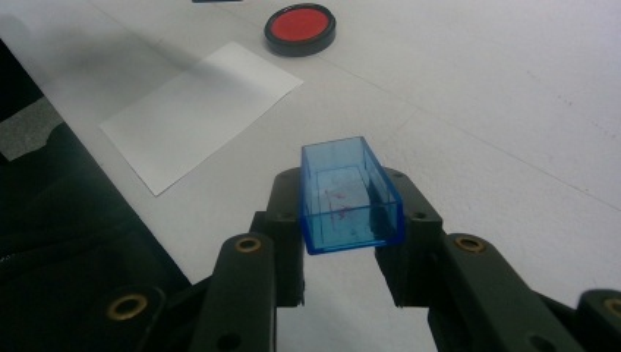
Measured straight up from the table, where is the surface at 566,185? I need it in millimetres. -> 0 millimetres
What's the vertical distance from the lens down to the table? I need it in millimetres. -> 183 millimetres
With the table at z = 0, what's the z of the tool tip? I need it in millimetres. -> 85 millimetres
